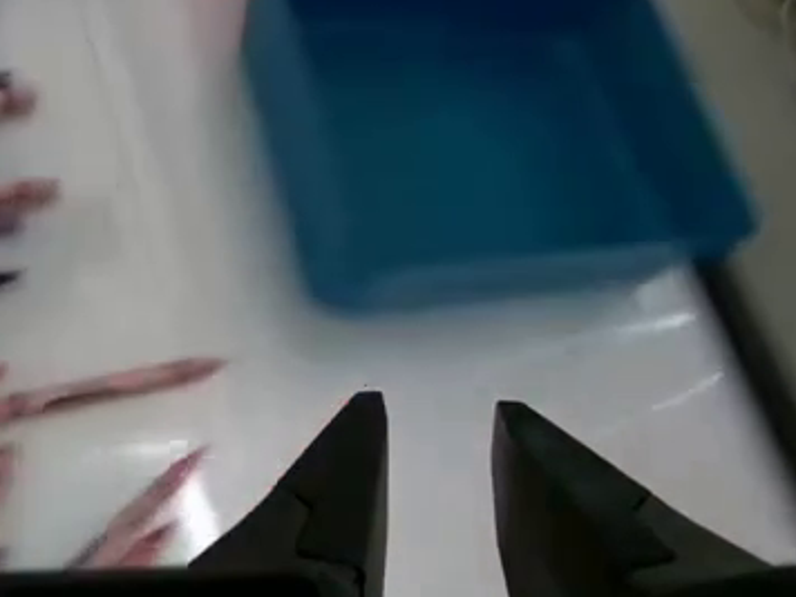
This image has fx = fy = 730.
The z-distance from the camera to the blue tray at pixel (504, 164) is 43.4 cm.
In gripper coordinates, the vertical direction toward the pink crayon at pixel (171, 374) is down.
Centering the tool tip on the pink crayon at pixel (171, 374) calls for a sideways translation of 9.3 cm left.
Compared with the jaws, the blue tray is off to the right.
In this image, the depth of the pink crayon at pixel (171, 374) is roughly 29.3 cm.
